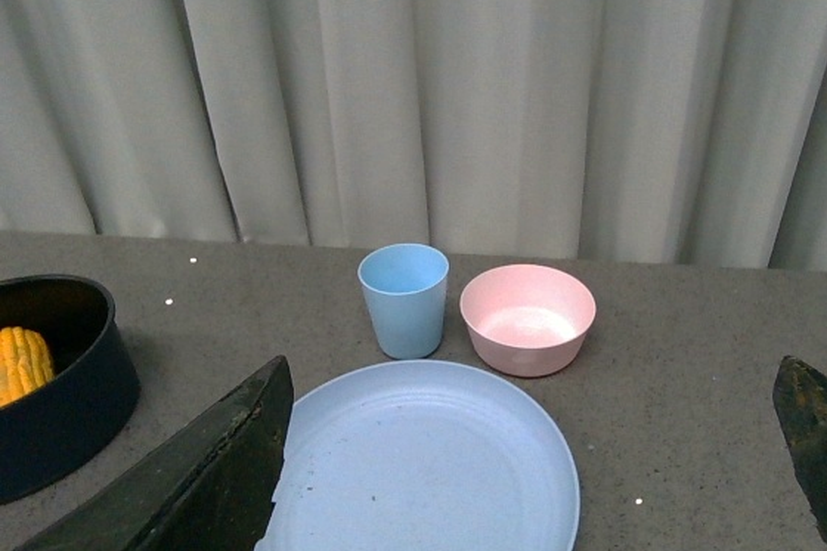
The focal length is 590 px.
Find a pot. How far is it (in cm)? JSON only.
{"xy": [67, 395], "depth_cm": 40.8}
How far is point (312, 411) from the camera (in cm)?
44.1
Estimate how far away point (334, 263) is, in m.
0.67
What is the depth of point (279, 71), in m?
0.61
